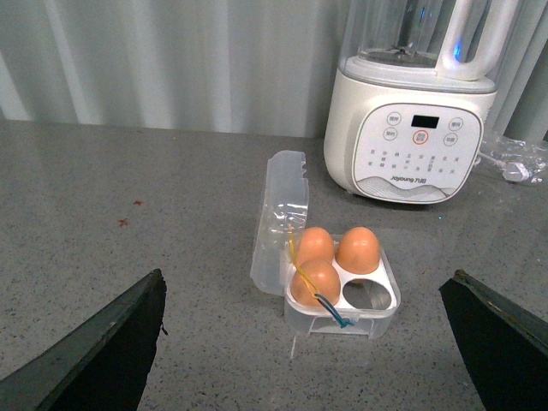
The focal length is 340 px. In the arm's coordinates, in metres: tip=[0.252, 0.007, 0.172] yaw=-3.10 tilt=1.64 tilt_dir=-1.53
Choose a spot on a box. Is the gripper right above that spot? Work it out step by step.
Box: pixel (377, 312)
Where the gripper would land: below the picture
Gap right in the picture ≈ 0.080 m
Gap up in the picture ≈ 0.132 m
Picture right, in the arm's axes = (cos(yaw), sin(yaw)) = (cos(-3.10), sin(-3.10)) = (-0.999, -0.042)
Picture up, in the arm's axes = (-sin(yaw), cos(yaw)) = (0.042, -0.999)
Move = gap right × picture right + gap up × picture up = 0.080 × (-0.999, -0.042) + 0.132 × (0.042, -0.999) = (-0.074, -0.135) m
New position = tip + move = (0.252, 0.007) + (-0.074, -0.135) = (0.178, -0.128) m
Length of the move = √((-0.074)² + (-0.135)²) = 0.154 m
Lined up (within 0.02 m)? 0.154 ≥ 0.02, so no
